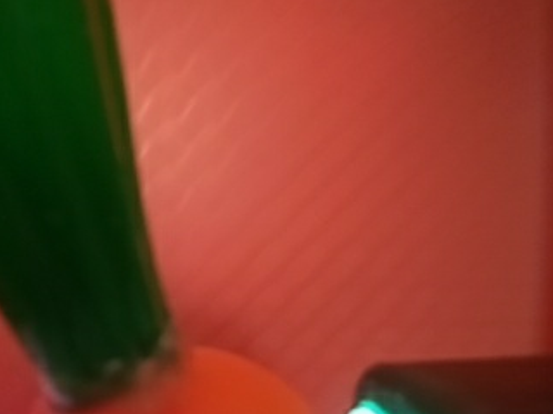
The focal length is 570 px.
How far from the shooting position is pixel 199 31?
158mm

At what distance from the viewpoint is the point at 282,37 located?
0.17 m

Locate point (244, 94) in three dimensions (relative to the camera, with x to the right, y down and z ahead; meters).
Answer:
(-0.009, -0.031, 0.161)

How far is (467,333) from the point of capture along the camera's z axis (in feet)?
0.58

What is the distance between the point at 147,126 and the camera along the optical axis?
0.15 metres

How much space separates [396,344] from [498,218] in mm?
49

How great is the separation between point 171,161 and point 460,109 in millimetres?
87

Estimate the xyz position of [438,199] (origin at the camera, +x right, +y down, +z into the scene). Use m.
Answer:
(0.047, -0.002, 0.176)

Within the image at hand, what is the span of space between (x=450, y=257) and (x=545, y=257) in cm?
2.8

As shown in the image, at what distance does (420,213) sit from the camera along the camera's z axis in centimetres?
17.5

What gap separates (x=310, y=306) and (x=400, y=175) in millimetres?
46

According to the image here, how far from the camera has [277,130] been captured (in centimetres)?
16.4

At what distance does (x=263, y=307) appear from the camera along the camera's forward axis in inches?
6.33

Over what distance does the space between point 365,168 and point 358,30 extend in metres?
0.04

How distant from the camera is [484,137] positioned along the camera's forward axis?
7.12 inches

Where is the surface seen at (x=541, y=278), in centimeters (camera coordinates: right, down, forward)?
(7.9, 2.1, 18.0)

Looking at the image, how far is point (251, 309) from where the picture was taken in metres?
0.16

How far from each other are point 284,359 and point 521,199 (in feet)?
0.28
